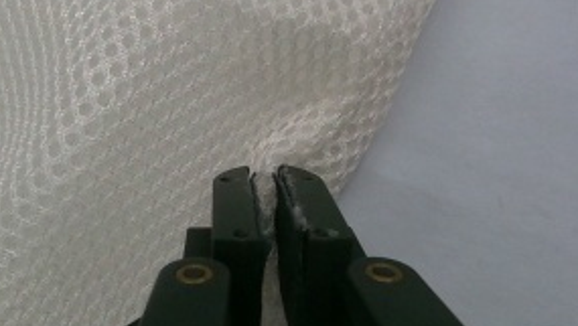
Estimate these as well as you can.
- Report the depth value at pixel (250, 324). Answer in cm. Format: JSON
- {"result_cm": 7.6}
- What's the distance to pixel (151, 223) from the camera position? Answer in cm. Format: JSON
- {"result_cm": 10.7}
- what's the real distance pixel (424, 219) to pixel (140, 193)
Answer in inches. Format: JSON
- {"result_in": 2.8}
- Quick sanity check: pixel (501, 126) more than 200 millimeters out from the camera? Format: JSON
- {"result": false}
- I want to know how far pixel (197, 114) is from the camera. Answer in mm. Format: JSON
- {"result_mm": 110}
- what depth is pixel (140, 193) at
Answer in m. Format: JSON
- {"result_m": 0.107}
